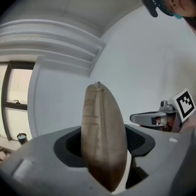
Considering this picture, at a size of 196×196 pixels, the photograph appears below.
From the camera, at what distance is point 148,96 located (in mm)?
283

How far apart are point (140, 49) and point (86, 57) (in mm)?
1063

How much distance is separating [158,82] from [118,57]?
0.475 m

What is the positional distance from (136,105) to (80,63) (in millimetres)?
1196

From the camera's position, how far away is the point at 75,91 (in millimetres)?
1022

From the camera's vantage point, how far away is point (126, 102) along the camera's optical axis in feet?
1.410

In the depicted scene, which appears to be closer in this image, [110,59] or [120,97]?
[120,97]

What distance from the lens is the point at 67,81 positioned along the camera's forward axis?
944 mm

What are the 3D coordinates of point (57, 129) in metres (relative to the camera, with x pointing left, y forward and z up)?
(0.699, 0.842, -0.536)

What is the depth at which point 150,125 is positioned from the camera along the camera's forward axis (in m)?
0.101

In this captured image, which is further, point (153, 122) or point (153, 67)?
point (153, 67)

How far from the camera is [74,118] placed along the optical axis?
1.005 meters

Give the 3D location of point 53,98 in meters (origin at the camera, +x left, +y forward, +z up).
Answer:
(0.711, 0.831, -0.011)

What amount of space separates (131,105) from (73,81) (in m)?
0.984

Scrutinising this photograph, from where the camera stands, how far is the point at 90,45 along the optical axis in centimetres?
77.7

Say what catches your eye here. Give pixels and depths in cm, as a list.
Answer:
- case (98, 114): 8.4 cm

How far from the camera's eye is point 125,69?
0.447 m

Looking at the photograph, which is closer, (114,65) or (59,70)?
(114,65)
